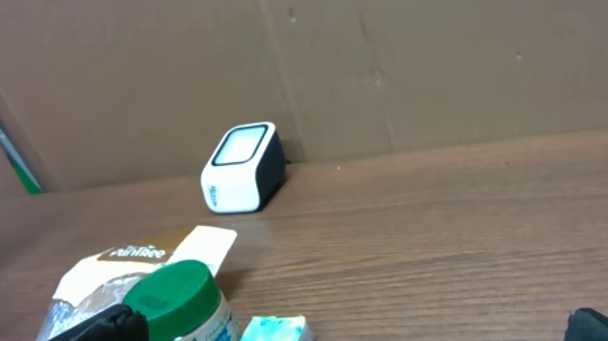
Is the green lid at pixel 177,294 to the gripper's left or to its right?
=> left
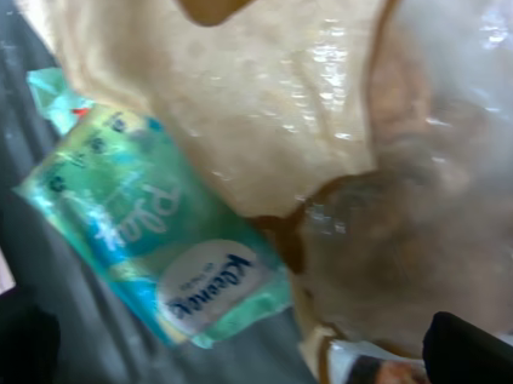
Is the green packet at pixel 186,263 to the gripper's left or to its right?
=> left
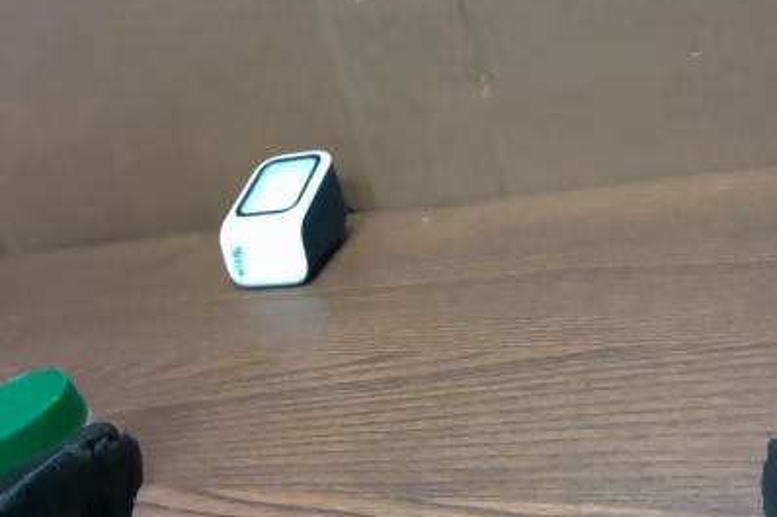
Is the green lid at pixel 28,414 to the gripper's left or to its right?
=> left
